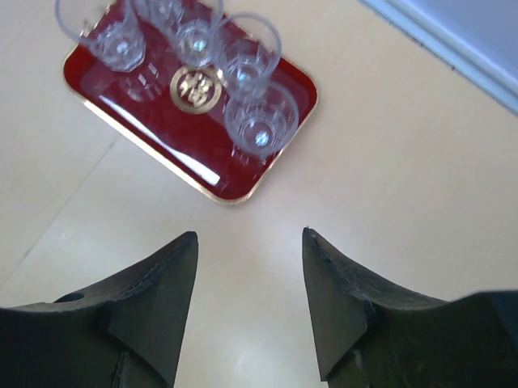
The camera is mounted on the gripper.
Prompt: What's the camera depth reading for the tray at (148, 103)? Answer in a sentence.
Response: The range from the camera to the tray at (148, 103) is 34.0 cm.

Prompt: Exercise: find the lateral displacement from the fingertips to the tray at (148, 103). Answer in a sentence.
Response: The lateral shift required before the jaws line up with the tray at (148, 103) is 11.3 cm left.

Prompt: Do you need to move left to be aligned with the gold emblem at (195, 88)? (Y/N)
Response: Y

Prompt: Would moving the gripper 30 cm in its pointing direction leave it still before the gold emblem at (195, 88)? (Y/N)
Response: N

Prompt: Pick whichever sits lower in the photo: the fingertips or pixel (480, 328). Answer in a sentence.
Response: In the photo, pixel (480, 328) appears lower than the fingertips.

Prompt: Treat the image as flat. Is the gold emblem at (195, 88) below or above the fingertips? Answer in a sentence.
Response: The gold emblem at (195, 88) appears above the fingertips in the image.

